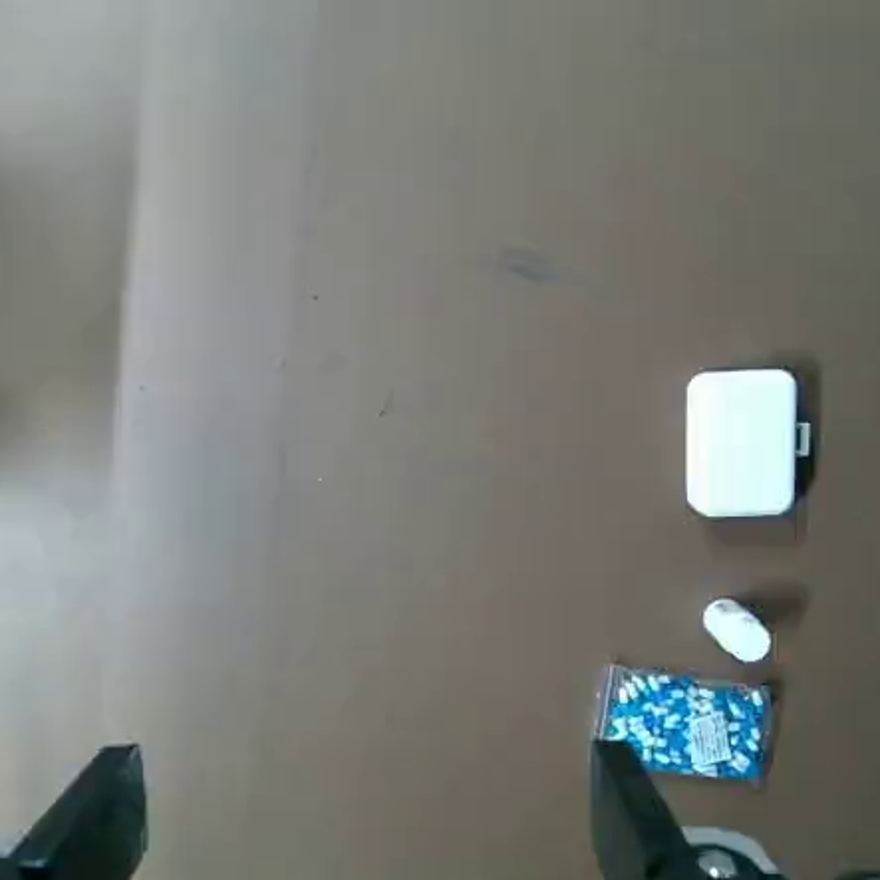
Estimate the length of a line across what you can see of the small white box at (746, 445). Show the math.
Physical size ≈ 10.7 cm
Edges: (746, 370), (746, 515)
Apparent size = 515 − 370 = 145 px
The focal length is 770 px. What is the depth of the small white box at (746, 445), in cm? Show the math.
Distance = focal length × physical size / apparent size = 770 × 10.7 / 145 = 56.8 cm
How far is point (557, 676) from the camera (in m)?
0.628
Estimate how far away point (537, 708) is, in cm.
63.3
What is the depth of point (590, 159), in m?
0.570
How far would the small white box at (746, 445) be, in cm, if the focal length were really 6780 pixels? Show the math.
Distance = focal length × physical size / apparent size = 6780 × 10.7 / 145 = 500.3 cm
